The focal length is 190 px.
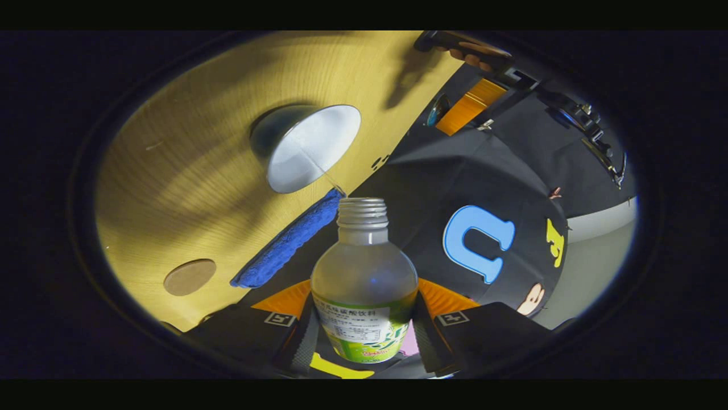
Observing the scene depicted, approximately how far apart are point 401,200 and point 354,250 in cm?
57.7

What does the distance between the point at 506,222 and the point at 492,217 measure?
0.224ft

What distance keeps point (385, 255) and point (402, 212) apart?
1.864 ft

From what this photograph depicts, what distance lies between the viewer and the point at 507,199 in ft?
1.684

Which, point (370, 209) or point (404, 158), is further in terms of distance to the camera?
point (404, 158)

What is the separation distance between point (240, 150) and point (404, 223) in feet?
1.952

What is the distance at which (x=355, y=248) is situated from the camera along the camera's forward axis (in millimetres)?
88

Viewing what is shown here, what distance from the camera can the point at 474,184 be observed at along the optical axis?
1.800 ft

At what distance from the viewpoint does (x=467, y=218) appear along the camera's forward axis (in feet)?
1.806

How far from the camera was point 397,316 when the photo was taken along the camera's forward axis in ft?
0.267

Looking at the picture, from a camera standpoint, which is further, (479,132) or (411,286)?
(479,132)

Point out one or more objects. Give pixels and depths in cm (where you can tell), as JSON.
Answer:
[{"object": "lid", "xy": [437, 110], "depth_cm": 14.9}, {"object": "bottle", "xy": [364, 279], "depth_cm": 7.8}, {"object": "round coaster", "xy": [189, 276]}, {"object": "teacup", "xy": [310, 148]}]

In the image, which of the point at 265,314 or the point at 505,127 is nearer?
the point at 265,314

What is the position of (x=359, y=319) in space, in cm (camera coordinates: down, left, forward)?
(6.4, 0.3, 7.7)

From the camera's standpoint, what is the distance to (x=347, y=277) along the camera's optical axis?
0.080 m

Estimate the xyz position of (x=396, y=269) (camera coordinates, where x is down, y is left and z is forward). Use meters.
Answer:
(0.033, -0.016, 0.085)

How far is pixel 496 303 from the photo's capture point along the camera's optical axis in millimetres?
64

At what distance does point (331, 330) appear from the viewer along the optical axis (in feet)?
0.295
